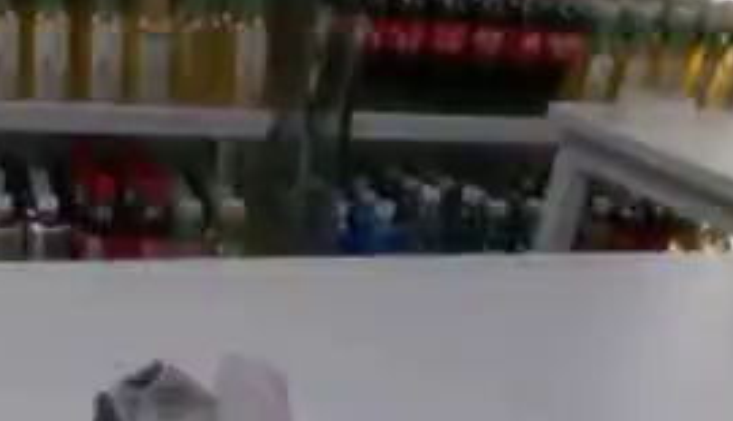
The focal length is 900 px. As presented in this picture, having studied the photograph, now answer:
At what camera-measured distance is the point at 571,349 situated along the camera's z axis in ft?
1.834

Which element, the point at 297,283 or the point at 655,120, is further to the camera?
the point at 655,120

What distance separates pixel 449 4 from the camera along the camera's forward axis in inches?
59.23

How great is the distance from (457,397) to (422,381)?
0.069ft

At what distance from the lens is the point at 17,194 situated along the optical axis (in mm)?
1356

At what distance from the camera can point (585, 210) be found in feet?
5.696

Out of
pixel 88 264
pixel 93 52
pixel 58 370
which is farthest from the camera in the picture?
pixel 93 52

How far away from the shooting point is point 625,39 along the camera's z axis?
165.9 centimetres

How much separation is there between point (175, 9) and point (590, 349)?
945 millimetres

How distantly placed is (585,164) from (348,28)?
40.4cm

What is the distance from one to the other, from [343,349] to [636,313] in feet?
0.757

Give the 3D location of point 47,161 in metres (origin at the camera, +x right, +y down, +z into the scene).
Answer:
(-0.529, -0.084, 1.446)

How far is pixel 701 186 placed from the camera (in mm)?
1167

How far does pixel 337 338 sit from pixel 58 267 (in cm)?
18.1

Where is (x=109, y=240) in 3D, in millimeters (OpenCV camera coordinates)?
(-392, 43, 1336)

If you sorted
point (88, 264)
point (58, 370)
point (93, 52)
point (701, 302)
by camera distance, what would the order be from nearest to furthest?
point (58, 370) → point (88, 264) → point (701, 302) → point (93, 52)

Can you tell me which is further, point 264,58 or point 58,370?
point 264,58

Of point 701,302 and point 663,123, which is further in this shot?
point 663,123

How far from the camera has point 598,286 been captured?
66.8 cm

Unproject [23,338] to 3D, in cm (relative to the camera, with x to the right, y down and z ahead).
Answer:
(-18.1, 6.6, 45.0)

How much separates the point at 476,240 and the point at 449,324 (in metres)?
1.080

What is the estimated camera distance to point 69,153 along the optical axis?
1.448 m

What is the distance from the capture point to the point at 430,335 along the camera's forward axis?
54.5 centimetres
